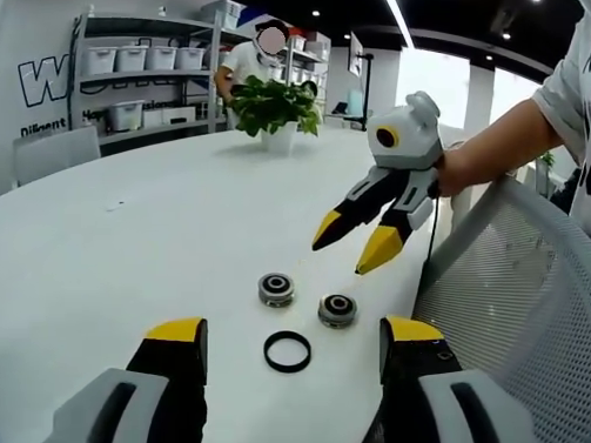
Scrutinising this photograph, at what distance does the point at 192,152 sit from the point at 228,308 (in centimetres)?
82.6

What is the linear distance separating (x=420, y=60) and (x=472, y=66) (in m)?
1.22

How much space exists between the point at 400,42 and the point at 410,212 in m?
5.92

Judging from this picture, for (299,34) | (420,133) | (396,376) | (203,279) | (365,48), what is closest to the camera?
(396,376)

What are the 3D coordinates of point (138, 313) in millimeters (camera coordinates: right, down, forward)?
(-185, 110, 237)

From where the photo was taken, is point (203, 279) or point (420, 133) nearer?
point (420, 133)

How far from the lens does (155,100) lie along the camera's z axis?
2320 millimetres

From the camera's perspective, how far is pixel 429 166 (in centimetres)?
23.5

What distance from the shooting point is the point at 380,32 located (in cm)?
394.1

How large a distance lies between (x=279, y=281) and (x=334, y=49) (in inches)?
236.56

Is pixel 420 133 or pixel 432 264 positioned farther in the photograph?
pixel 432 264

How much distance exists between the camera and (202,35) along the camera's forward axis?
2.19 metres

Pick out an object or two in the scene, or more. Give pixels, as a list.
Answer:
- mesh chair (521, 274)

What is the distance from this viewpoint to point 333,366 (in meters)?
0.21

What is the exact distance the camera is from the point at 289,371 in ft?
0.66

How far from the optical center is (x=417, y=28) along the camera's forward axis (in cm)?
323.0

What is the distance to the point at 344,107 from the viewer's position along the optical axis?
2.09 meters

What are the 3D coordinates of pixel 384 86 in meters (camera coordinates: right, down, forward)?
(1.950, -2.955, 4.649)
